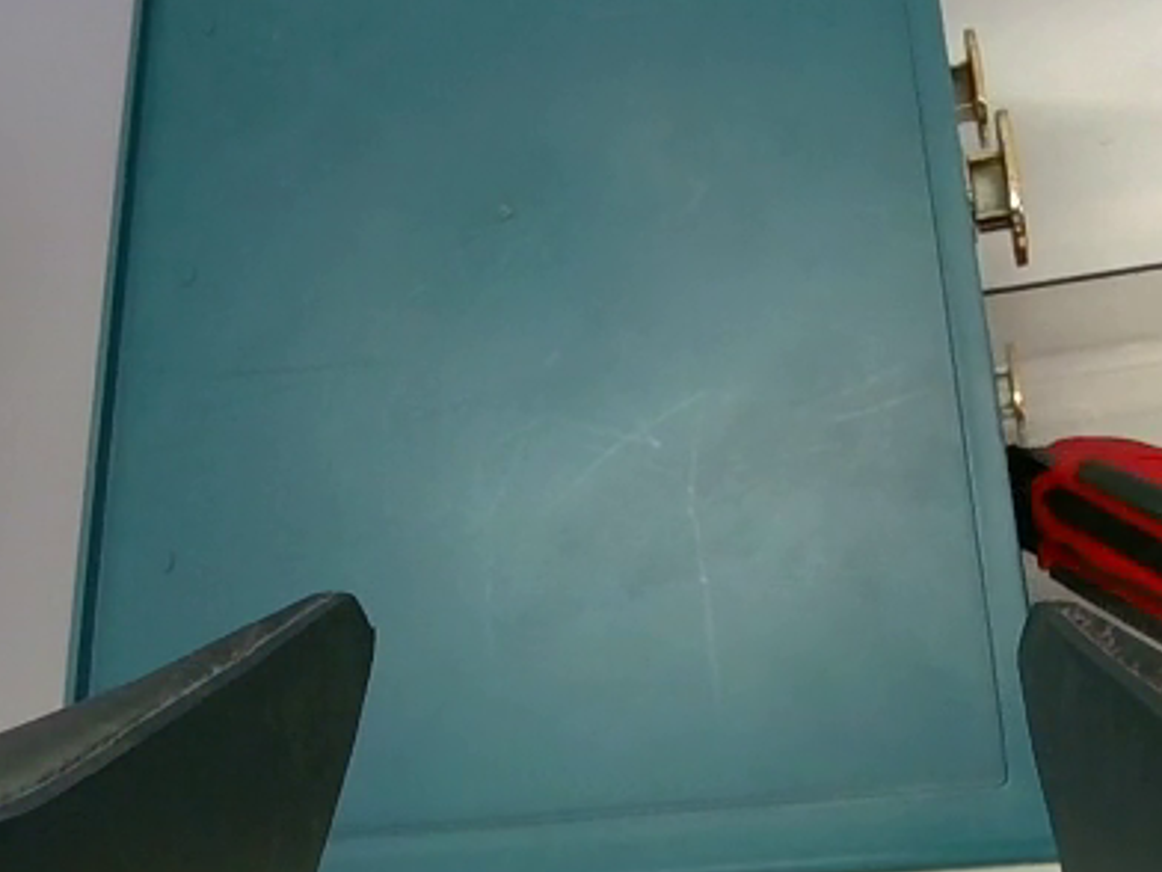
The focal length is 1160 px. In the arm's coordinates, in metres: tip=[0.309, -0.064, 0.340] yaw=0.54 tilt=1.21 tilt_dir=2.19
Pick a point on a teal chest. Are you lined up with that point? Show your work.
Teal chest: at (543, 354)
Spot straight below the gripper: (812, 718)
Offset right in the image ≈ -0.064 m
Offset up in the image ≈ 0.088 m
Image right, in the arm's axes = (cos(yaw), sin(yaw)) = (cos(0.54), sin(0.54)) = (0.858, 0.514)
Image up, in the arm's axes = (-sin(yaw), cos(yaw)) = (-0.514, 0.858)
Move = offset right × image right + offset up × image up = -0.064 × (0.858, 0.514) + 0.088 × (-0.514, 0.858) = (-0.100, 0.043) m
Goal = tip + move = (0.309, -0.064) + (-0.100, 0.043) = (0.209, -0.021) m
Length of the move = √((-0.100)² + 0.043²) = 0.109 m
Lined up (within 0.02 m)? 0.109 ≥ 0.02, so no
